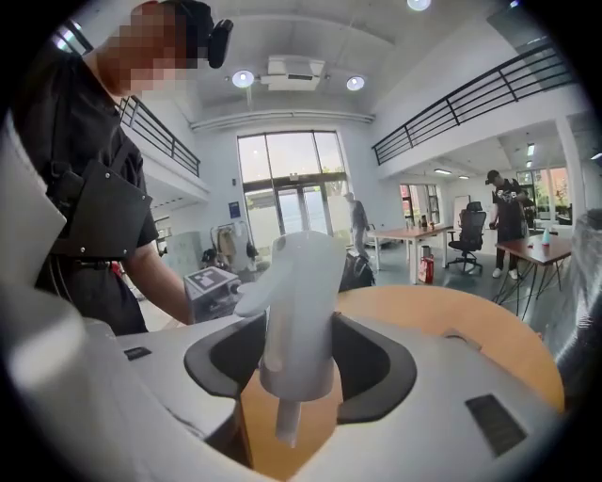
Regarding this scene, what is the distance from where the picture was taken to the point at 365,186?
243.78 inches

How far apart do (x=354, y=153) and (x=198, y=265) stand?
8238 mm

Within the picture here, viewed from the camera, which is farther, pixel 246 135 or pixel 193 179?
pixel 246 135

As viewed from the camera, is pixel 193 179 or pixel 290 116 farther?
pixel 290 116

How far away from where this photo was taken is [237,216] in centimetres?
521.7

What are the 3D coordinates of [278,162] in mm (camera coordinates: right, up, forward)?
(-927, 3349, 5730)

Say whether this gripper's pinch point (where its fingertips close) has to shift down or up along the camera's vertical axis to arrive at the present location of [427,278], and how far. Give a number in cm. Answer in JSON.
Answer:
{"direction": "down", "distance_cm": 73.1}

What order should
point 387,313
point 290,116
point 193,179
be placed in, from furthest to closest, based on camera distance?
1. point 290,116
2. point 193,179
3. point 387,313

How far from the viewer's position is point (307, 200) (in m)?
6.15

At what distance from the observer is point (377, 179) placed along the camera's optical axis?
6.29 metres

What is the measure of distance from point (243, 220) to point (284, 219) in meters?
1.71

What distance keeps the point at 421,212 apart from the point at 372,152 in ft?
16.10

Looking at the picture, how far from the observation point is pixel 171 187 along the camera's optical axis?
2724 millimetres

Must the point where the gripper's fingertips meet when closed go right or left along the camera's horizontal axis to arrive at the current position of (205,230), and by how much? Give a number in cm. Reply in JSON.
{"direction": "left", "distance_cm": 367.9}

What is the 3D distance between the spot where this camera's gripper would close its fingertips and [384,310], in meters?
0.85

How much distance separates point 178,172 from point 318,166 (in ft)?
17.90

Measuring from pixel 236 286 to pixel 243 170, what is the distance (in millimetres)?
6358

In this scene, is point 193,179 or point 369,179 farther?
point 369,179

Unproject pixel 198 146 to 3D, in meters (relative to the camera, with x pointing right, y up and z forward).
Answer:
(-4.288, 3.893, 4.568)

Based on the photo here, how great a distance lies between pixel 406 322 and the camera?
564mm

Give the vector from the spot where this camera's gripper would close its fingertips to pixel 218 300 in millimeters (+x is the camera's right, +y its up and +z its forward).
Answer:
(-137, -56, 113)

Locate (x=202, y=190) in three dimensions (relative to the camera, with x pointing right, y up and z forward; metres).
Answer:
(-3.533, 1.757, 4.420)

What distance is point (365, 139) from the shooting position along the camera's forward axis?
6.06m

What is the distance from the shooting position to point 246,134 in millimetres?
5177

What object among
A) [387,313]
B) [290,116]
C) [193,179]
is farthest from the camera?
[290,116]

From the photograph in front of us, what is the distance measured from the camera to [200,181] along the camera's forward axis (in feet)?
13.44

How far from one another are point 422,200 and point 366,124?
5725 mm
